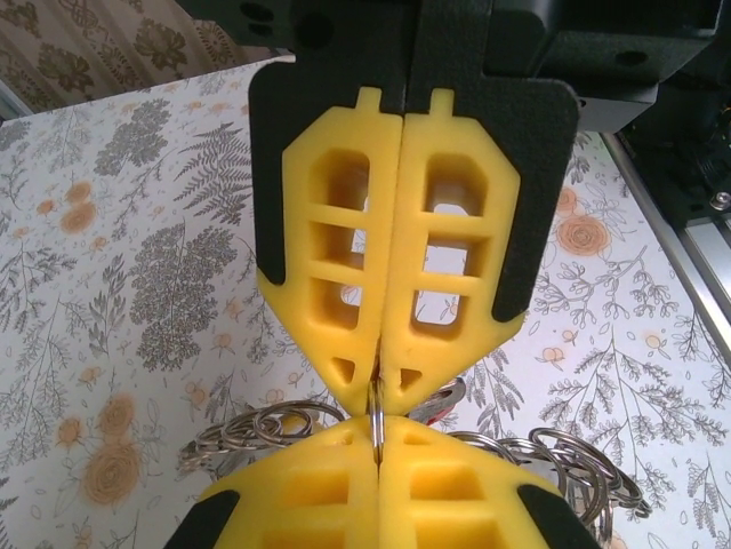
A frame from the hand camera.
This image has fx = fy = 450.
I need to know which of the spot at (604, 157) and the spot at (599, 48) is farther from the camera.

spot at (604, 157)

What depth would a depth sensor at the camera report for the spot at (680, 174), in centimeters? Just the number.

35.9

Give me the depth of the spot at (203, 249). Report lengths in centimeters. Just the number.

41.9

